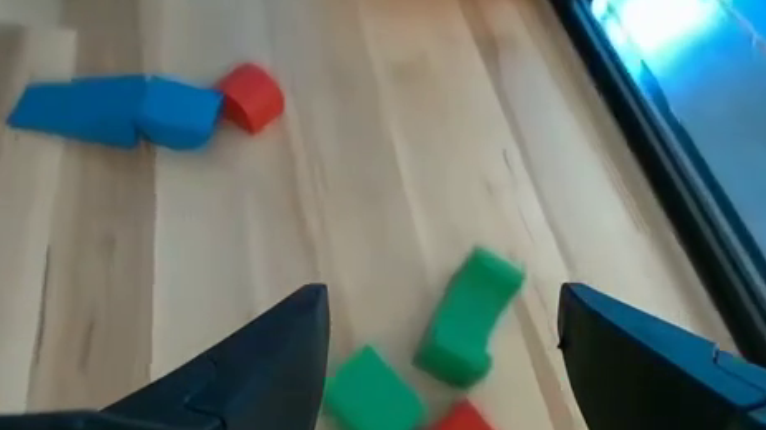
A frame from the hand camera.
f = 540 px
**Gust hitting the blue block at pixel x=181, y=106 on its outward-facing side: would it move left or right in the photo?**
Right.

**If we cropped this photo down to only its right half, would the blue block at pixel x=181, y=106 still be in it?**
No.

